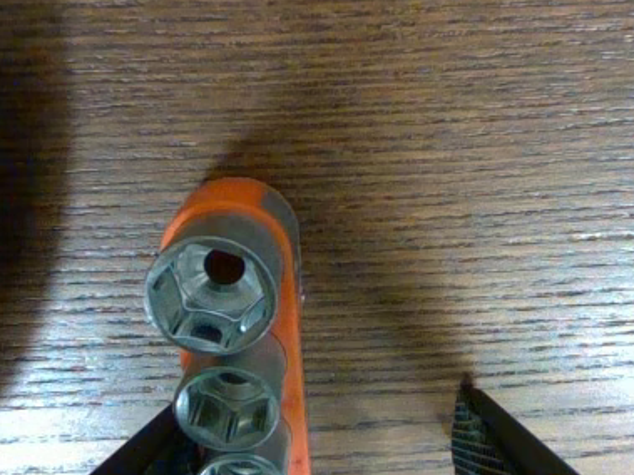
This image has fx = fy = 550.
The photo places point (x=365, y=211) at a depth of 8.4 centimetres.
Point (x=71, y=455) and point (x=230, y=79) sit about 7.7 centimetres from each other.
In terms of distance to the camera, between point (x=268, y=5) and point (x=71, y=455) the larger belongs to point (x=71, y=455).
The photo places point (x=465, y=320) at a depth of 9.1 centimetres.
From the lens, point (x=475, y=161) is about 8.1 centimetres away.
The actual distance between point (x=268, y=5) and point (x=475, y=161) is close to 3.7 centimetres.
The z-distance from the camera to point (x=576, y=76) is 7.5 centimetres.
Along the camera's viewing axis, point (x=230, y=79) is 7.8 centimetres out.
